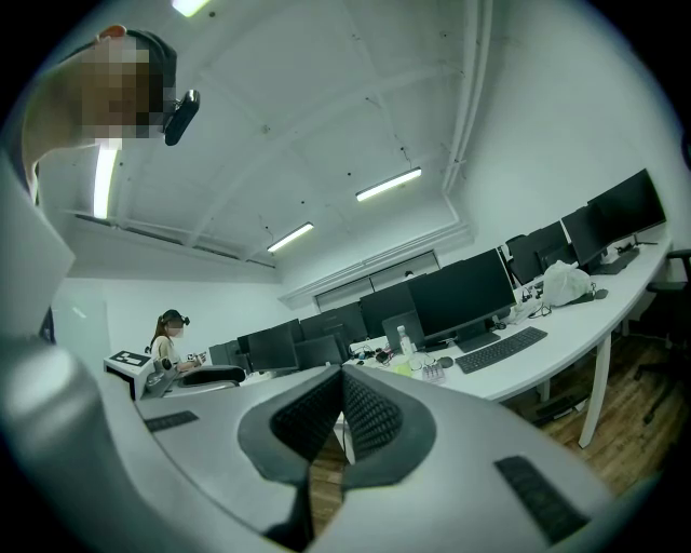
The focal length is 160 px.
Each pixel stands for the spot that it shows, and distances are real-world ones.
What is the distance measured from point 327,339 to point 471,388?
96.5 cm

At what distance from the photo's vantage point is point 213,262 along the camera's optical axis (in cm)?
314.7

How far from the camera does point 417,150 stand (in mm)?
2421

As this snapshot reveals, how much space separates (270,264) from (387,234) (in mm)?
3497

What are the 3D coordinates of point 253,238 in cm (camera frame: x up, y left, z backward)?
(103.8, 225.3, -359.8)

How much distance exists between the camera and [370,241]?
3.827 m

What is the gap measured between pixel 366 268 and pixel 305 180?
2265 millimetres

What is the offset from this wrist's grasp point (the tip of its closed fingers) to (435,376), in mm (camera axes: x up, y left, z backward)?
(-333, -369, -449)

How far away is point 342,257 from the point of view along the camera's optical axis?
160.43 inches

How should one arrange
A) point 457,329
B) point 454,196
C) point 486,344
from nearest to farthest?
point 486,344 < point 457,329 < point 454,196

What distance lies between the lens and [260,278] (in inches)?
167.31

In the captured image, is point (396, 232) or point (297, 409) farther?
point (396, 232)

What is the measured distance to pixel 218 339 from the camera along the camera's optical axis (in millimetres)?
2618

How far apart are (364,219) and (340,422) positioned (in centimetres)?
396.3

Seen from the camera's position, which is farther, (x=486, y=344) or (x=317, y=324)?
(x=317, y=324)

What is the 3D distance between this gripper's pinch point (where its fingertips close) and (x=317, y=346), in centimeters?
122.5

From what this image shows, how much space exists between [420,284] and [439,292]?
0.108 meters

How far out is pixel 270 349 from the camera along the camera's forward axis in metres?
1.128

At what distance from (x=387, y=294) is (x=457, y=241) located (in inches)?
127.75

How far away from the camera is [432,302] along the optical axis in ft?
2.570

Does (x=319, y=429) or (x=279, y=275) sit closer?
(x=319, y=429)

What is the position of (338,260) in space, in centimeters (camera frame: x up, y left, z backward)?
(50.6, 18.7, -411.5)

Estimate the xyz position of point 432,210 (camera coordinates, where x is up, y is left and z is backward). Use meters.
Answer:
(1.626, -1.988, -3.327)

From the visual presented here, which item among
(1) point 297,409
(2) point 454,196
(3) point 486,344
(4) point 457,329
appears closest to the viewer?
(1) point 297,409

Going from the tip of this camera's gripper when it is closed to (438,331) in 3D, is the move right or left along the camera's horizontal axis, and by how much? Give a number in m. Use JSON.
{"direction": "right", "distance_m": 0.485}

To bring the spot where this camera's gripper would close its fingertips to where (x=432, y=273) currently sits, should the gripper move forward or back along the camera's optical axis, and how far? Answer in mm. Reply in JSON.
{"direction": "forward", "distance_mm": 693}

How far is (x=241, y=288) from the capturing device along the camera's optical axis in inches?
140.94
